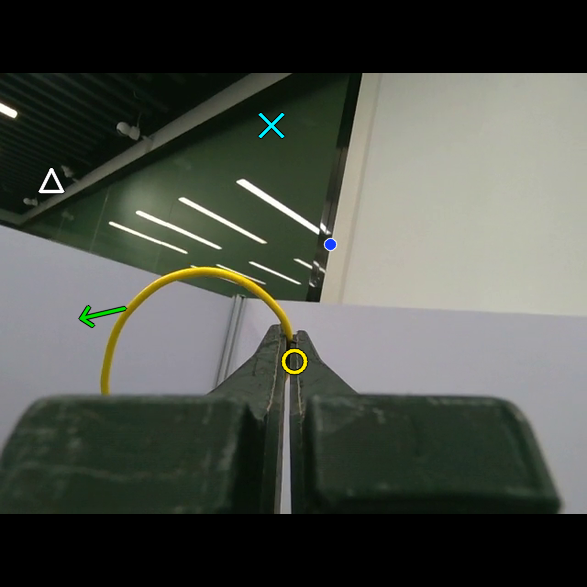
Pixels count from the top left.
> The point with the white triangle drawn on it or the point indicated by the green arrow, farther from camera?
point with the white triangle drawn on it
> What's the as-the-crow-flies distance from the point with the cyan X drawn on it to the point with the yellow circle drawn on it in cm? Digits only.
177
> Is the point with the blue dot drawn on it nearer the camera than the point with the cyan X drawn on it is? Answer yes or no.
yes
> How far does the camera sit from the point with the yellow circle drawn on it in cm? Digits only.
11
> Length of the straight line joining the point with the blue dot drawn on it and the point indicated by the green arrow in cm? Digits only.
67
